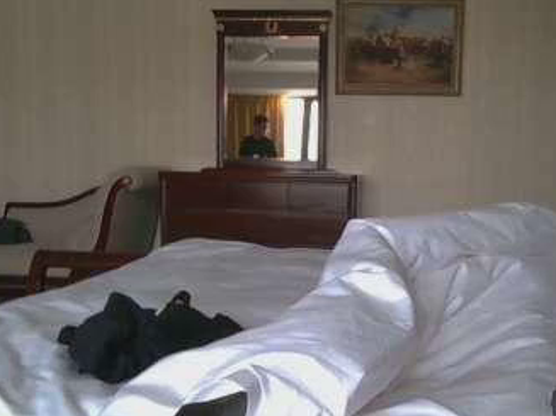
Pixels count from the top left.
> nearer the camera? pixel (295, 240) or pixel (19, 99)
Pixel (295, 240).
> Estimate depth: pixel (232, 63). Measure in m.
4.39 metres.
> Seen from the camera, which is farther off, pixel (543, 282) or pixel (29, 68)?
Pixel (29, 68).
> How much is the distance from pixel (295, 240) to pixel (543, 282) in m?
2.83 metres.
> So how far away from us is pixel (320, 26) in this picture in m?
4.26 metres.
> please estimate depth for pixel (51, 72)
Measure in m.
4.65 metres.
